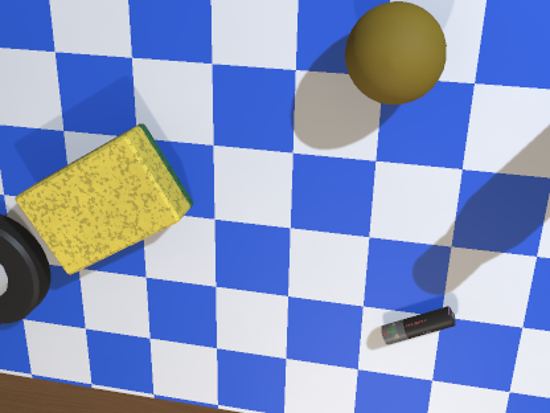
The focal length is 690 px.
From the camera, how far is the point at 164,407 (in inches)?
55.36

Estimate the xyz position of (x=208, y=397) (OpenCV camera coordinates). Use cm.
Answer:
(-5.4, 15.4, 55.7)

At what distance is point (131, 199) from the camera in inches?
18.29

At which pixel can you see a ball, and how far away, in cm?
(395, 53), 36.5 cm

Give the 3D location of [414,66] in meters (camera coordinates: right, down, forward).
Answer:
(0.074, -0.074, 0.367)

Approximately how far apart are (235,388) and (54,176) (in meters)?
0.216

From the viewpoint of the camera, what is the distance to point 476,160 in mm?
434

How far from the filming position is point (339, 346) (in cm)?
51.0

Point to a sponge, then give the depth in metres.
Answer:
(106, 200), 0.469 metres

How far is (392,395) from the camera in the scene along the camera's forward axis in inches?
20.34

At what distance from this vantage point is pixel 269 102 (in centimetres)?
45.0

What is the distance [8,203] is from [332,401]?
0.289 metres

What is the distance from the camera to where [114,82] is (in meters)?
0.469

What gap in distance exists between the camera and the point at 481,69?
41.2cm

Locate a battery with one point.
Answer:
(418, 326)
